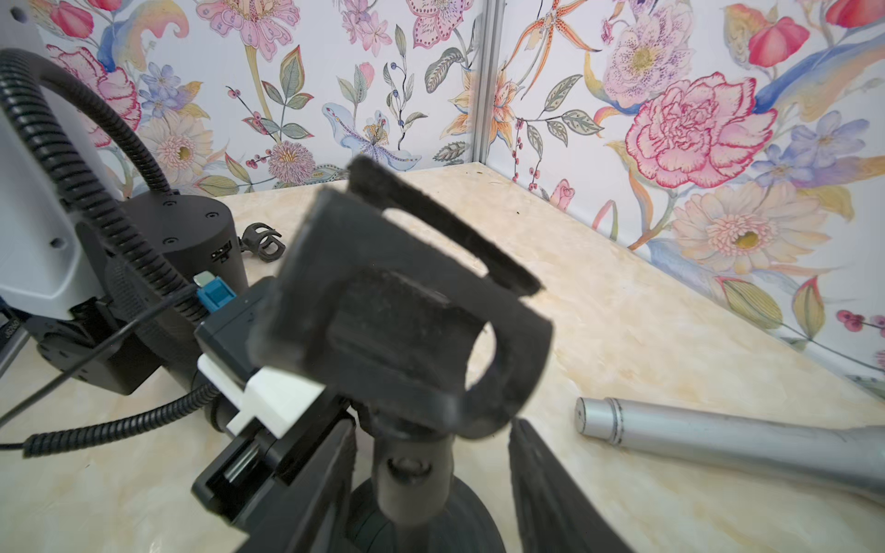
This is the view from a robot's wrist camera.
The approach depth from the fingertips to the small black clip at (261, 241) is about 33.5 centimeters.
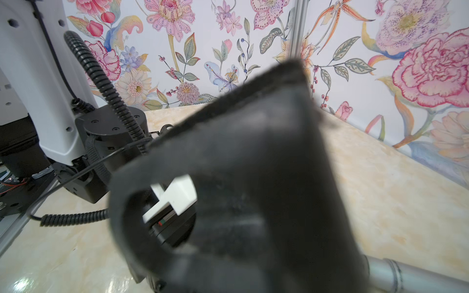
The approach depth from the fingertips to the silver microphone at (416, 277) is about 2.8 centimeters.
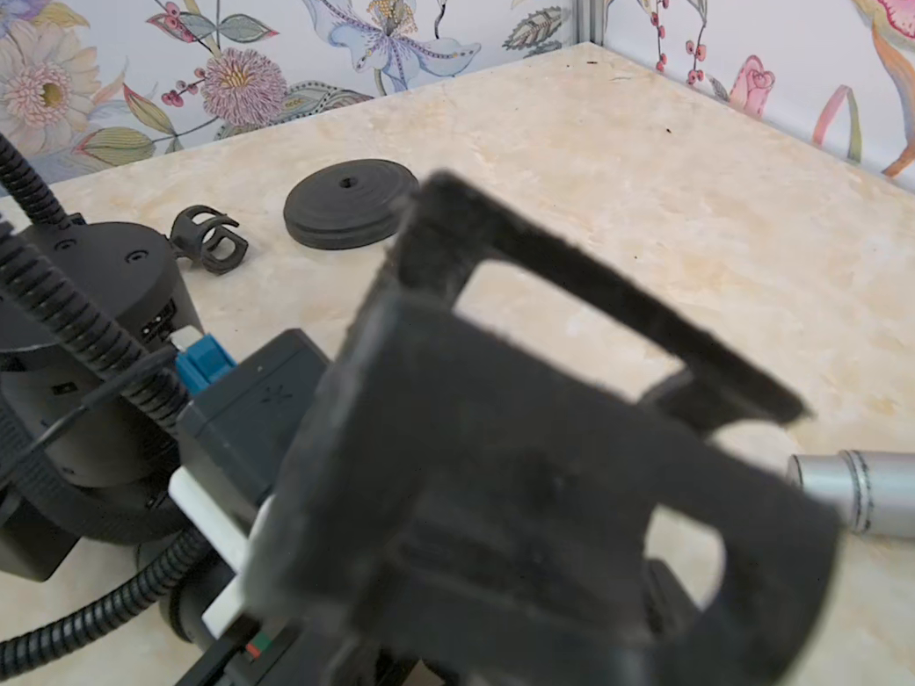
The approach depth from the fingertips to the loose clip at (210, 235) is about 36.2 centimeters.
